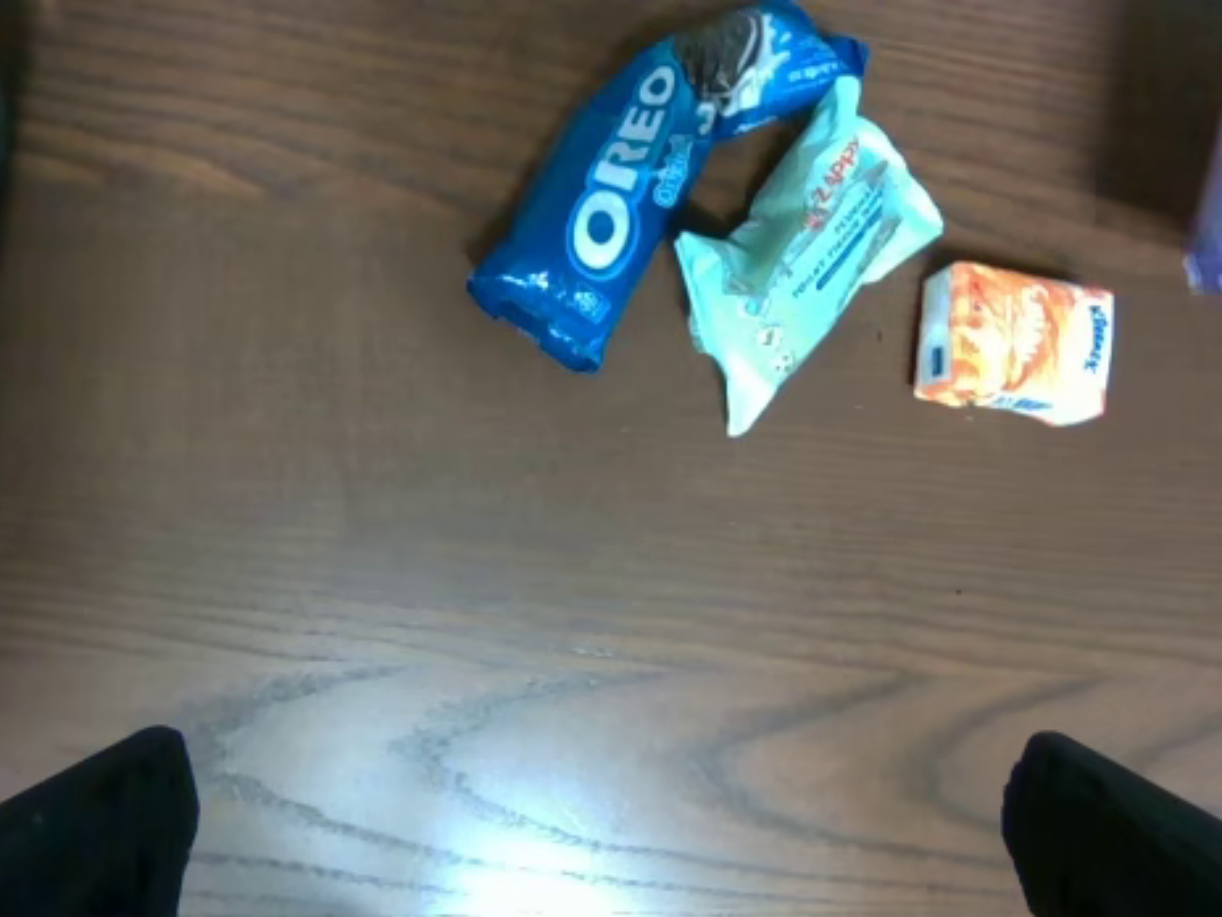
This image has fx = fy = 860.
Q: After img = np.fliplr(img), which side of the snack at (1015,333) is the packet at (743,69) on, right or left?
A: right
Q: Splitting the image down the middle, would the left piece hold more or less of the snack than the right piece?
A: less
